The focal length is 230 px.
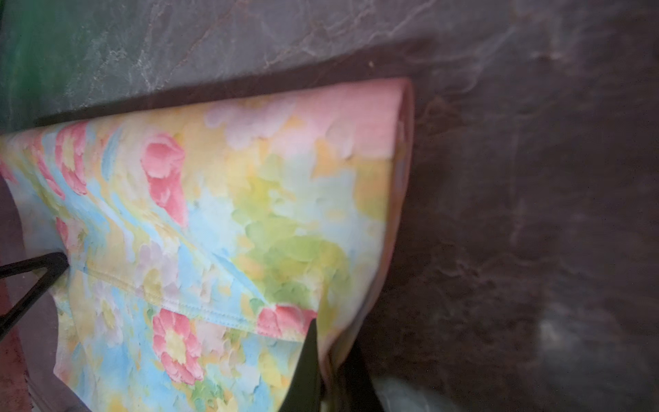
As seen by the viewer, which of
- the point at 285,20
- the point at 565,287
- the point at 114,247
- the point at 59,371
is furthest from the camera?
the point at 59,371

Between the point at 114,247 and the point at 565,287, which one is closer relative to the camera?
the point at 565,287

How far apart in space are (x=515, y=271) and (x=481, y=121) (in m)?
0.042

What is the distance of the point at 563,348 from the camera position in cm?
6.5

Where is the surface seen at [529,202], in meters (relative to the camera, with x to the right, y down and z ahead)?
(0.056, 0.001, 0.064)

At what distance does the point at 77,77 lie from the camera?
17.9 centimetres

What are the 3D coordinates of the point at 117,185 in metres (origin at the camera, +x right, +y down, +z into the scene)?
(-0.106, -0.007, 0.117)

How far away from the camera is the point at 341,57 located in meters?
0.082

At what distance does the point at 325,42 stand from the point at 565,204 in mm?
87

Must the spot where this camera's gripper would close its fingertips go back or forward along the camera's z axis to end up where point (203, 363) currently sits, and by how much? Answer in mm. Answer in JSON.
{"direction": "forward", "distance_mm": 30}

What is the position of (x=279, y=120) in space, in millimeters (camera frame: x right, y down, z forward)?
(-15, -23, 73)

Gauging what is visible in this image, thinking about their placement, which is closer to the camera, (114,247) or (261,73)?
(261,73)

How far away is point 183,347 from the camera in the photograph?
130mm

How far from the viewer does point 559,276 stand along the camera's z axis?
2.48 inches

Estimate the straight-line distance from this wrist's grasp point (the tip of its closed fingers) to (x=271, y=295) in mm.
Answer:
25

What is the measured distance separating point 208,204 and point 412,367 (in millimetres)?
97

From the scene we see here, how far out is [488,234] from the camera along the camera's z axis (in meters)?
0.069

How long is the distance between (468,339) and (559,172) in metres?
0.053

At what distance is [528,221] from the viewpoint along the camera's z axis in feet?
0.211

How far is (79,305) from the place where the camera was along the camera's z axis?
0.197m

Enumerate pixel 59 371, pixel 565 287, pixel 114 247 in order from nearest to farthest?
pixel 565 287
pixel 114 247
pixel 59 371

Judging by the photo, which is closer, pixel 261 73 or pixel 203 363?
pixel 261 73

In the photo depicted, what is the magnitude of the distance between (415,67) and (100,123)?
0.164 metres

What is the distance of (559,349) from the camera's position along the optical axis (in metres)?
0.065

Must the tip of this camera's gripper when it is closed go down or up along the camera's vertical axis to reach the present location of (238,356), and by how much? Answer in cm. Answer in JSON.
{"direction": "down", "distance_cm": 2.1}

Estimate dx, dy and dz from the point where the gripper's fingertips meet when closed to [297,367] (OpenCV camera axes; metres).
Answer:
(-0.007, -0.003, -0.025)

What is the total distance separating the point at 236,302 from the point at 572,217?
12.3cm
